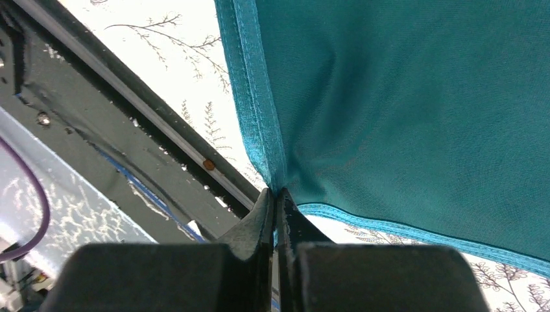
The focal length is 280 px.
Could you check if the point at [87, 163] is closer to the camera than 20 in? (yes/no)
yes

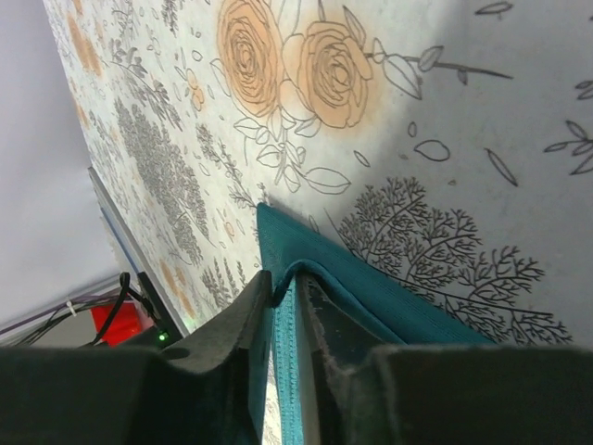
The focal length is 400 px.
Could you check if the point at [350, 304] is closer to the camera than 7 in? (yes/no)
yes

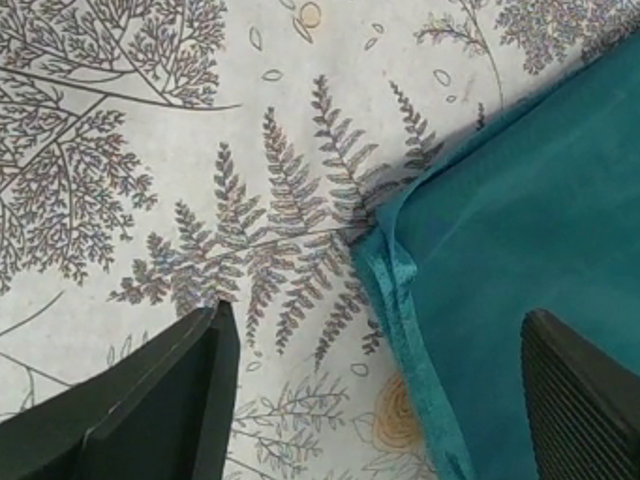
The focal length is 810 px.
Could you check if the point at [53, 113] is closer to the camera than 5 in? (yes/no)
no

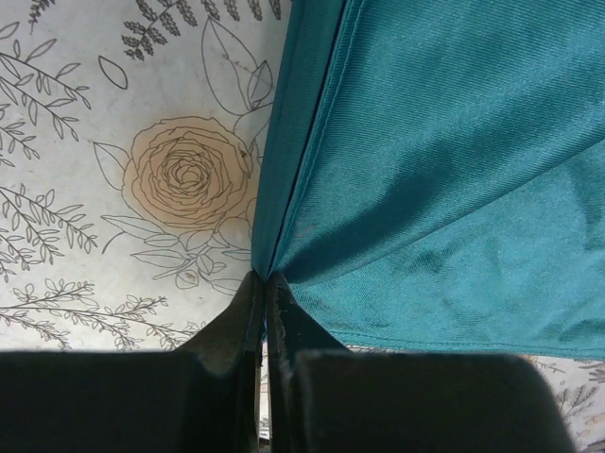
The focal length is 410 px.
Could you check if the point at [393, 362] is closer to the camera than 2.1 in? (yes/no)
yes

